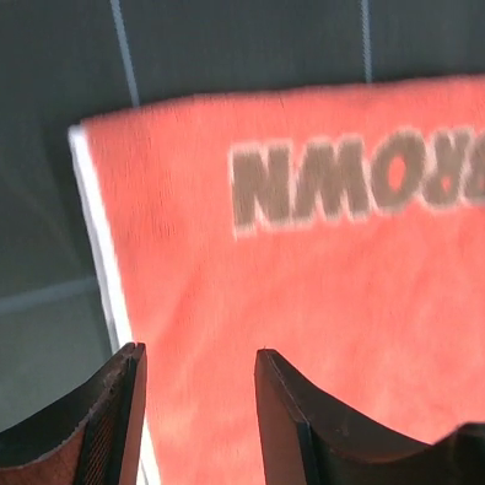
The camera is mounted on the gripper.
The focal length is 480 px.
the towel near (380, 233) left/right of gripper: right
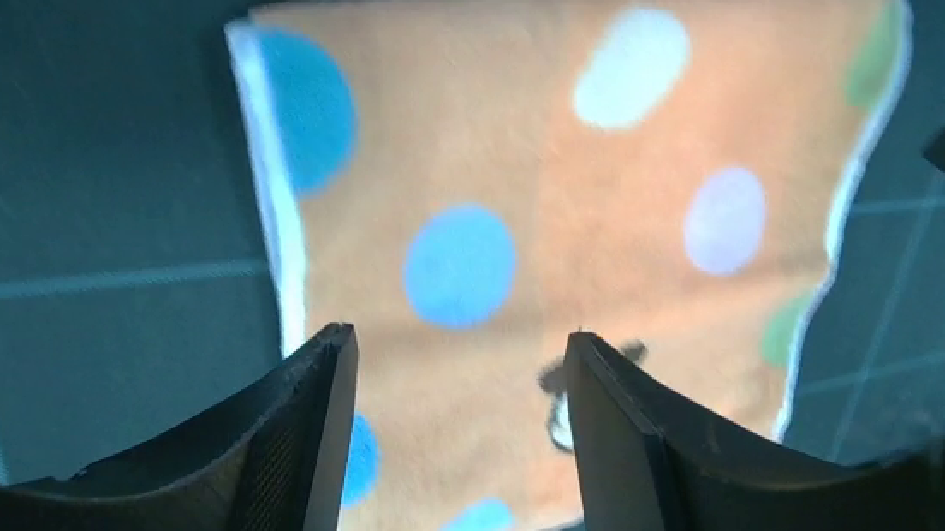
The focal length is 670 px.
the orange spotted towel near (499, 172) left/right of gripper: right
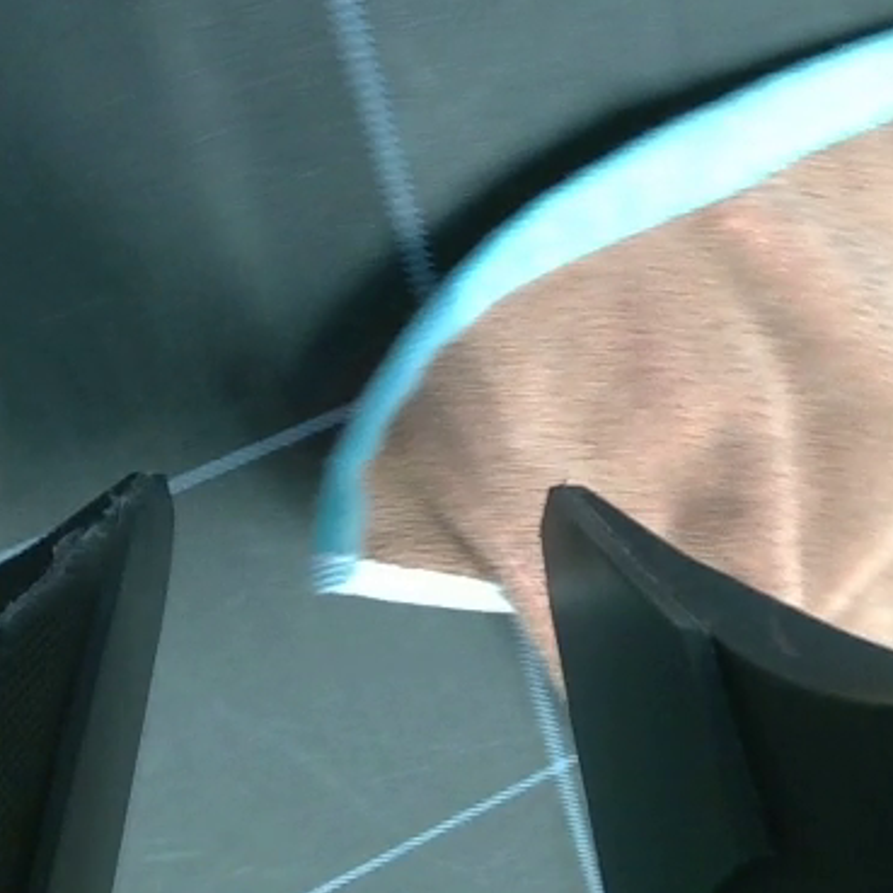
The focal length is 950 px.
the rust-brown towel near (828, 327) left/right of gripper: right
